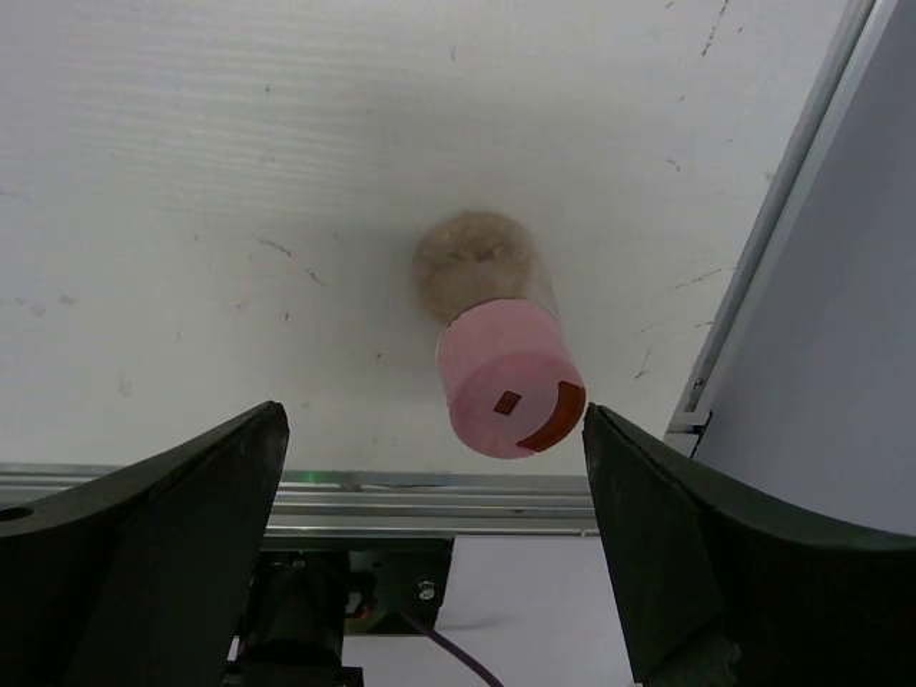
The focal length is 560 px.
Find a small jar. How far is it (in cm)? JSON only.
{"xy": [513, 385], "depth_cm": 18.4}
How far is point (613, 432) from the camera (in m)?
0.12
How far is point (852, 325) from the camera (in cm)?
28.5
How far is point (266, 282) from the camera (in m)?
0.27
